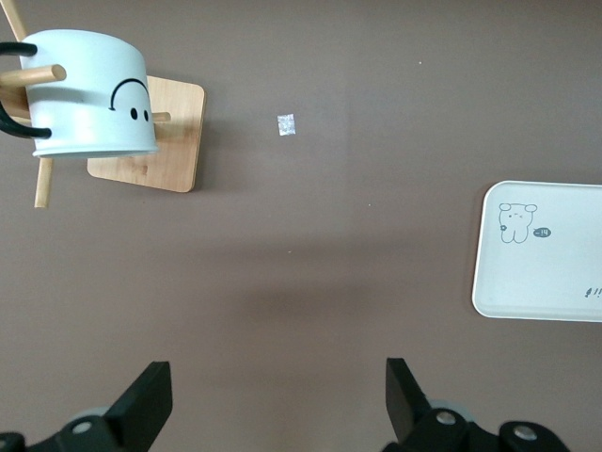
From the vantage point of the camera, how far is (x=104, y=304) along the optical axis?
0.592 metres

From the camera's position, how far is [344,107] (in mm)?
543

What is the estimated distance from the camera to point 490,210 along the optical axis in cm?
56.3

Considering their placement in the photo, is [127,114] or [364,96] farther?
[364,96]

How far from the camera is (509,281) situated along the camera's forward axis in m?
0.580

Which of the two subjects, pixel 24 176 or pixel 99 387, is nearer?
pixel 24 176

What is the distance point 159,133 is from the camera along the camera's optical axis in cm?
54.4

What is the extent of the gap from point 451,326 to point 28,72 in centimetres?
61.1

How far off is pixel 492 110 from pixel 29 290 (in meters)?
0.782

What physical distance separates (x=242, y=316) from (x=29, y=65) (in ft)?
1.420

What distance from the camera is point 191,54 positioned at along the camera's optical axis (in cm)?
53.2

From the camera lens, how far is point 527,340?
59.9 centimetres

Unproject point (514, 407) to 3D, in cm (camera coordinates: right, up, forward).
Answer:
(35.9, -30.2, 61.7)

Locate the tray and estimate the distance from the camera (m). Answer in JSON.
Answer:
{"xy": [536, 273], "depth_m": 0.579}

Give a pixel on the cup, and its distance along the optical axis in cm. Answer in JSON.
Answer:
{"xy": [85, 93], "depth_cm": 26.8}

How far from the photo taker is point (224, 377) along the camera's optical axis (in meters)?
0.610

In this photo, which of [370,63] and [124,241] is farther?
[124,241]

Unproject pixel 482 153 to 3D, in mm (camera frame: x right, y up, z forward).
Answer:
(272, 118, 553)

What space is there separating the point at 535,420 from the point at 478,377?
13.1 cm
